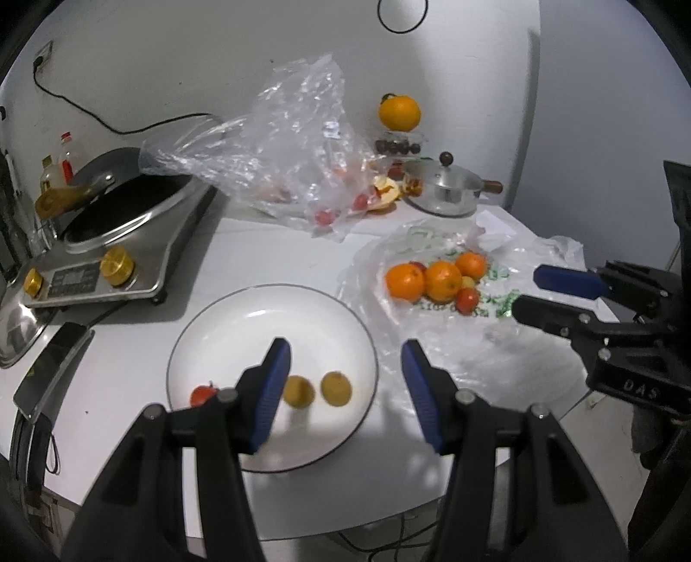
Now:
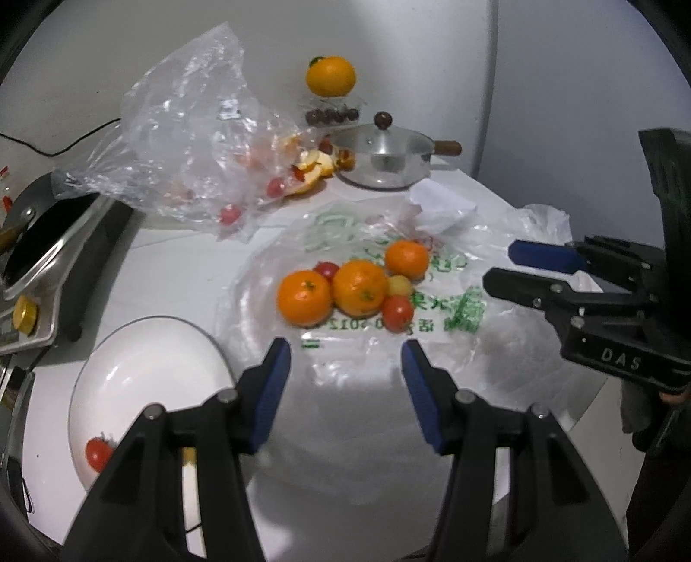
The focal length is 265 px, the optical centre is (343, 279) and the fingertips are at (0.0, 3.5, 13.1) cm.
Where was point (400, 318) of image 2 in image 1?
[471, 303]
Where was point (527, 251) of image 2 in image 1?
[550, 276]
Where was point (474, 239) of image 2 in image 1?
[514, 258]
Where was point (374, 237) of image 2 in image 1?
[450, 247]
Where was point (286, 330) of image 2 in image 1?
[392, 305]
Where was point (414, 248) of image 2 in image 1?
[477, 259]
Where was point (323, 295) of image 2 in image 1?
[421, 281]
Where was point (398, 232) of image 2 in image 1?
[467, 246]
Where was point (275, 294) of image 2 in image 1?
[384, 279]
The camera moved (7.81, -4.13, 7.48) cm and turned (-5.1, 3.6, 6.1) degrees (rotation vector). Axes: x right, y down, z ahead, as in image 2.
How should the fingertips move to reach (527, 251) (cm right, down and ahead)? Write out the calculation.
Same point in image 1: (550, 276)
Lens distortion: too large to triangulate
Depth by eye ≈ 14.9 cm
Right of the camera ≈ 12.5 cm
Down from the camera ≈ -1.9 cm
Offset = (right, down, depth) - fingertips = (12.5, -1.9, 14.9) - (0.0, 3.5, 13.1) = (12.5, -5.4, 1.8) cm
Between the fingers? no
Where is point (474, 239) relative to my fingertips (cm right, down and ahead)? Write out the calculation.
Same point in image 1: (514, 258)
Lens distortion: too large to triangulate
Depth by eye ≈ 25.6 cm
Right of the camera ≈ 13.9 cm
Down from the camera ≈ -4.2 cm
Offset = (right, down, depth) - fingertips = (13.9, -4.2, 25.6) - (0.0, 3.5, 13.1) = (13.9, -7.7, 12.5) cm
Between the fingers? no
